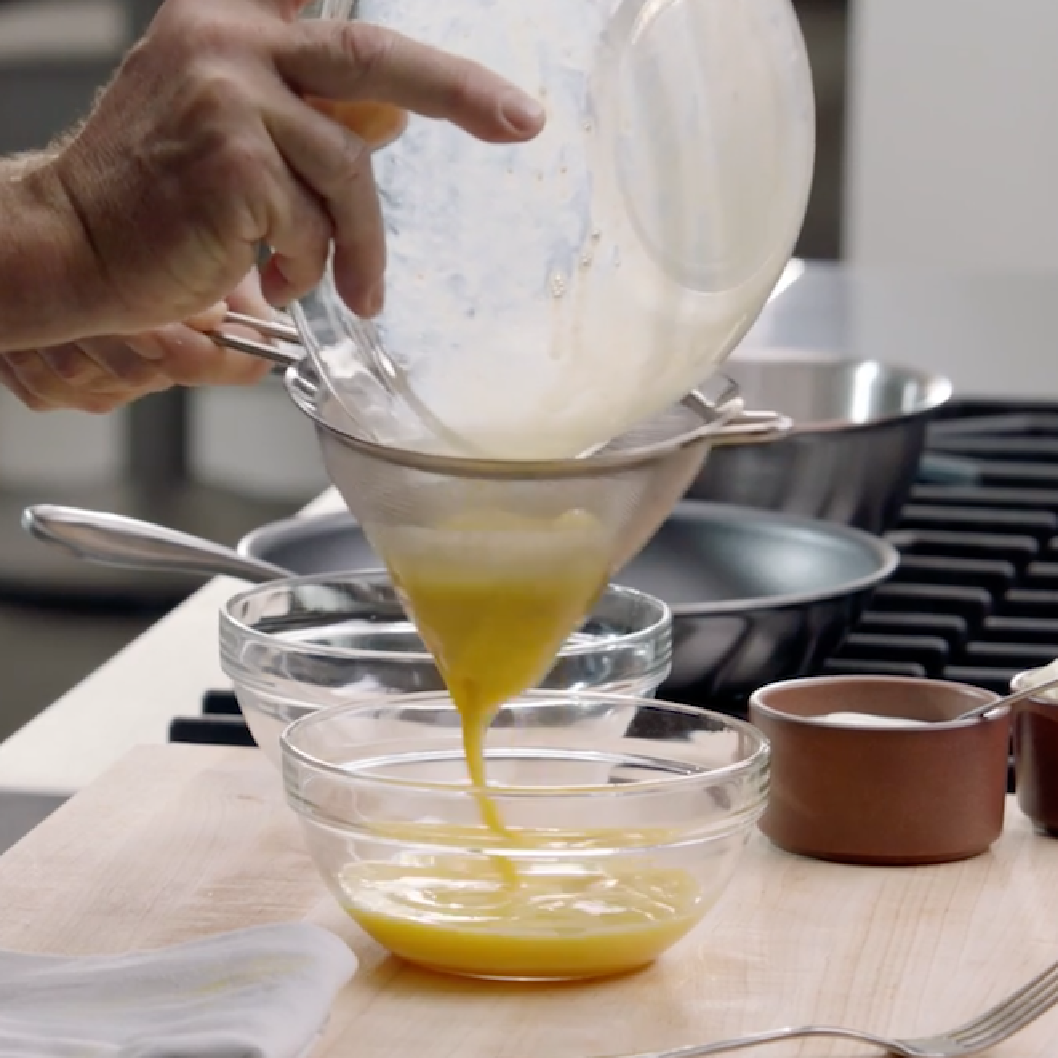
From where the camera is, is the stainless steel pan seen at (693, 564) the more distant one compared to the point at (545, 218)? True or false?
True
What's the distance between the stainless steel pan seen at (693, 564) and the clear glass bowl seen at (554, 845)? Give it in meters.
About 0.415 m
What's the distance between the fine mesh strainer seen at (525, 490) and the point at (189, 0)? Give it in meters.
About 0.186 m
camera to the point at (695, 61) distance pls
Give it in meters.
About 1.186 m
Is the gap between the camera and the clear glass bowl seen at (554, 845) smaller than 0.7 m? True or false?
False
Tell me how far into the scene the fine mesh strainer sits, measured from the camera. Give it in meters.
About 1.222 m
